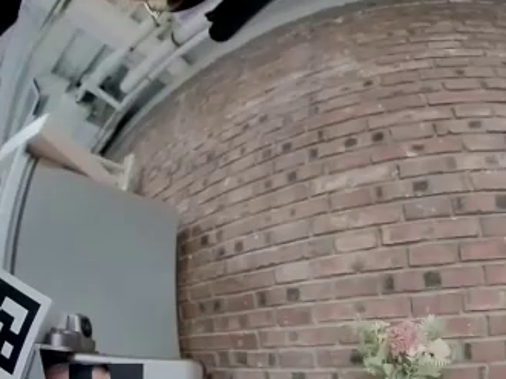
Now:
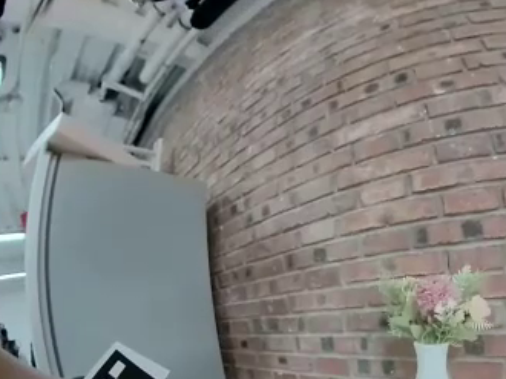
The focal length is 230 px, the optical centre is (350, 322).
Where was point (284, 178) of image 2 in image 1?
[260, 217]
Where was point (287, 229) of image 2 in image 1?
[261, 266]
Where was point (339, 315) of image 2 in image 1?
[310, 351]
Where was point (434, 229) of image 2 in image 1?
[400, 278]
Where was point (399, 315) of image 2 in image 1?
[373, 355]
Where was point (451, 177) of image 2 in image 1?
[416, 233]
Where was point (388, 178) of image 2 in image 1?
[361, 229]
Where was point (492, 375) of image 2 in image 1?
out of view
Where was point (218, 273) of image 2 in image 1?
[183, 303]
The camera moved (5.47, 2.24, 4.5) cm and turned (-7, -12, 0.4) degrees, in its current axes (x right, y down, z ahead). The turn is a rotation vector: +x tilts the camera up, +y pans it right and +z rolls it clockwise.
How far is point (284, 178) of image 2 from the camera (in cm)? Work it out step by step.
In image 1: (260, 217)
Lens distortion: too large to triangulate
Depth by eye ≈ 62.0 cm
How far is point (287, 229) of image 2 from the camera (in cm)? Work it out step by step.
In image 1: (261, 266)
Lens distortion: too large to triangulate
Depth by eye ≈ 64.0 cm
